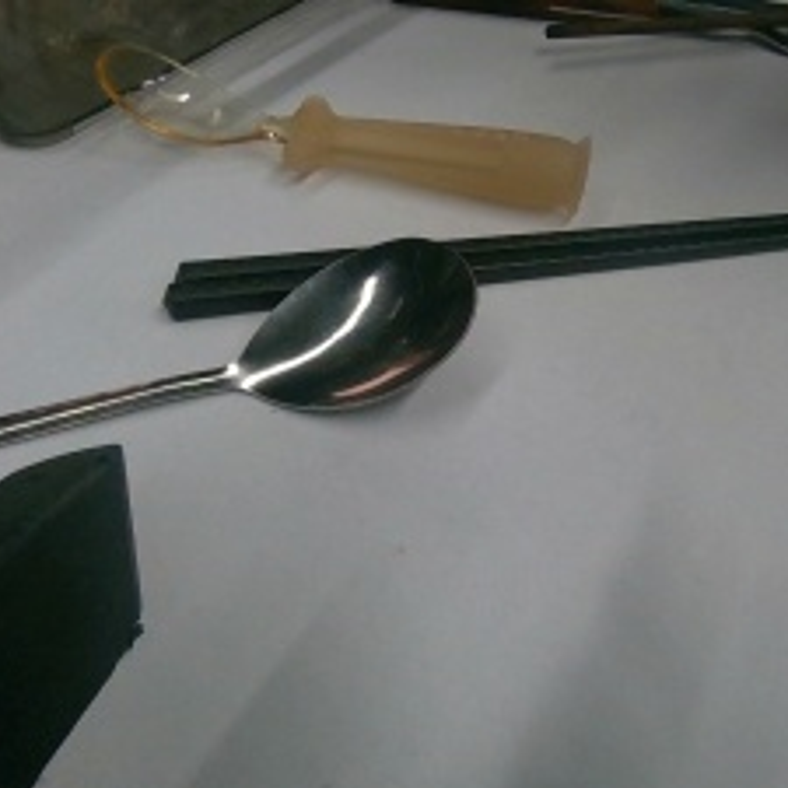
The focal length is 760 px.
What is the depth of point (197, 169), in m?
0.200
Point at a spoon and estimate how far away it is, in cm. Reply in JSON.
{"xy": [369, 323], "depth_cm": 15.5}
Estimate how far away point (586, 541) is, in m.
0.147
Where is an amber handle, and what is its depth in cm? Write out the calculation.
Position in the image: (509, 166)
Edge pixels: (288, 132), (582, 179)
Span in pixels = sqrt((582 - 288)^2 + (179 - 132)^2) = 298 px
Real span ≈ 7.7 cm
Distance = focal length * real span / span in pixels = 760 * 7.7 / 298 = 19.6 cm
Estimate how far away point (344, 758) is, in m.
0.118
